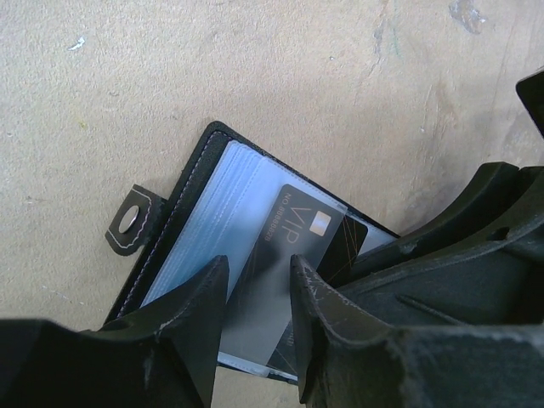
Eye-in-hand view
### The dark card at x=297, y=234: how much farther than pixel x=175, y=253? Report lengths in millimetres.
23

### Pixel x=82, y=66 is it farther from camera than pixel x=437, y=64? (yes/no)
No.

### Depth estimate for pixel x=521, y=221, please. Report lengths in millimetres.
126

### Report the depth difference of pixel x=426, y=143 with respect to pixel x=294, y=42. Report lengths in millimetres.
51

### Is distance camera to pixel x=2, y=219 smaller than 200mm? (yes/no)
Yes.

